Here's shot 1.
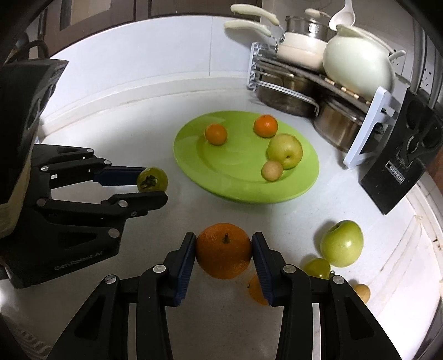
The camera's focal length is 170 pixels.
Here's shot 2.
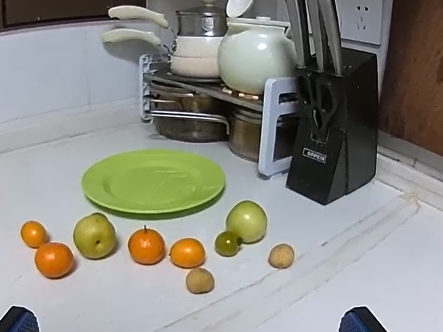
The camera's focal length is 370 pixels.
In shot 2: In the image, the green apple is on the left.
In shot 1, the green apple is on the right.
